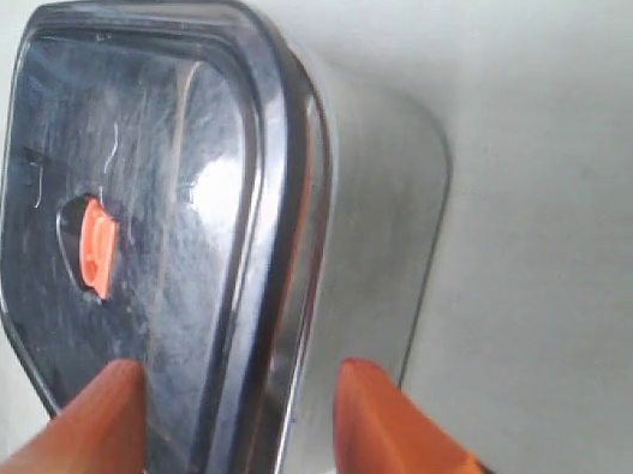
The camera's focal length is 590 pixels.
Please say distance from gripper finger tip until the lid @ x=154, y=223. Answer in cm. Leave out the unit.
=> 5.6
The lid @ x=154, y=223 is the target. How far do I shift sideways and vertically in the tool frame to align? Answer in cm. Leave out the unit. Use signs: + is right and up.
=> [-2.3, 2.4]
